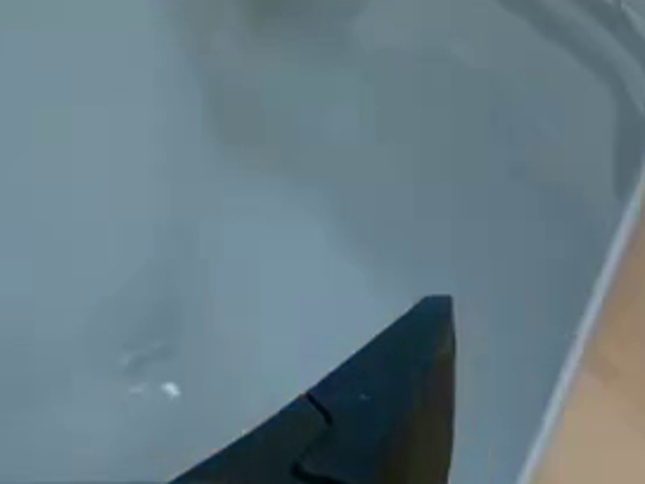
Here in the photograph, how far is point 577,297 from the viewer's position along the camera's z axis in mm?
195

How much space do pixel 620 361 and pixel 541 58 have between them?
0.082 meters

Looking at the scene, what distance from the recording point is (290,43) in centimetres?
22.7

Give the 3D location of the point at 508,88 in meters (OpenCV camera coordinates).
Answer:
(0.049, -0.040, 0.195)

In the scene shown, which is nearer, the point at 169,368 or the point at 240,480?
the point at 240,480

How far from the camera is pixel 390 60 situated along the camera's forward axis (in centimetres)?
21.1

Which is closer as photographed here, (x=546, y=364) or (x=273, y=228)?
(x=546, y=364)

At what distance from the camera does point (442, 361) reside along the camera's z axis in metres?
0.087

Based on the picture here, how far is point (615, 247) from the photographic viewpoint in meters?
0.188

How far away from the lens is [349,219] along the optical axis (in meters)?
0.227

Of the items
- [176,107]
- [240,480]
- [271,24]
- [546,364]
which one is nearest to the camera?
[240,480]

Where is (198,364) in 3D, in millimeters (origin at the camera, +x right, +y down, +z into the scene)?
(-38, 39, 267)

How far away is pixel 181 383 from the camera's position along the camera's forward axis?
272 millimetres

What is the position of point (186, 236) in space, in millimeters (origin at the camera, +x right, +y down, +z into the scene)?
(-41, -2, 259)

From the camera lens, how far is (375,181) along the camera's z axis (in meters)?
0.221

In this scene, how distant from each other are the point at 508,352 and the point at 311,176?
77 mm

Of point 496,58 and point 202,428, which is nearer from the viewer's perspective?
point 496,58

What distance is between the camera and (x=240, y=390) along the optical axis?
260 mm

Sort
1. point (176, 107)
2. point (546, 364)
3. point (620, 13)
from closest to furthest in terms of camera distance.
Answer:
point (620, 13), point (546, 364), point (176, 107)

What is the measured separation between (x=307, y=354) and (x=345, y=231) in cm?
4.2

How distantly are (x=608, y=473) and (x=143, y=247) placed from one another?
15.9 centimetres

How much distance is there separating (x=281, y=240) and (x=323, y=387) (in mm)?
164

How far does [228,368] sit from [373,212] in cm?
7.6
